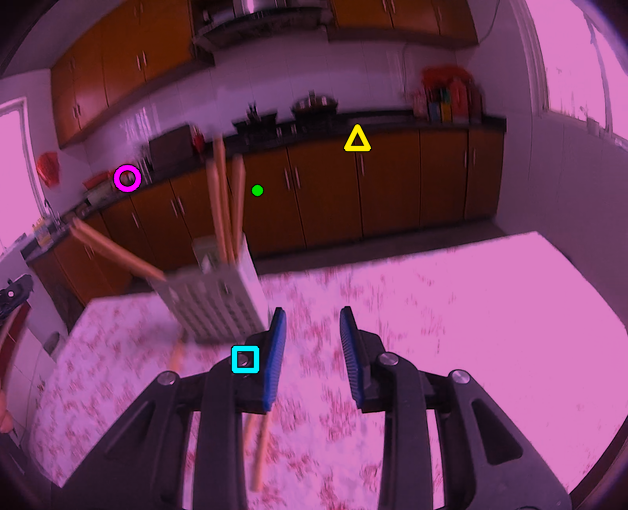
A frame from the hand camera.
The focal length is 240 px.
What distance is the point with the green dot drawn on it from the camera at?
Approximately 1.34 meters

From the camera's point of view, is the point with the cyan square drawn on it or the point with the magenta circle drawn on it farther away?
The point with the magenta circle drawn on it

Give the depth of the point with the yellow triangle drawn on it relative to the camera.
Approximately 1.20 meters

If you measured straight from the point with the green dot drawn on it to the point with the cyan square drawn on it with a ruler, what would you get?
Approximately 1.36 meters

